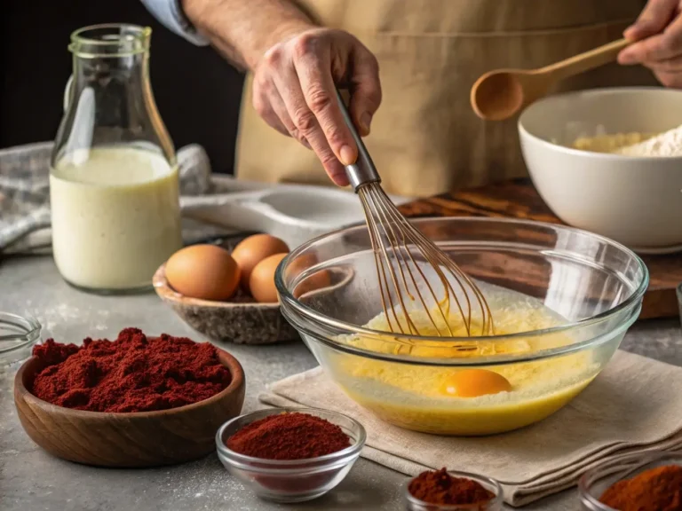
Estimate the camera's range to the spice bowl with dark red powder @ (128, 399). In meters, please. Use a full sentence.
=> The spice bowl with dark red powder @ (128, 399) sits 1.14 m from the camera.
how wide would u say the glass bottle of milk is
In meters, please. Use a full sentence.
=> The width of the glass bottle of milk is 0.10 m.
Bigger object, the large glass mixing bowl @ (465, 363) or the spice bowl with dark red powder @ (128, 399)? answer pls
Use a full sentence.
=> Comparing the large glass mixing bowl @ (465, 363) with the spice bowl with dark red powder @ (128, 399) by longest dimension, the larger is the large glass mixing bowl.
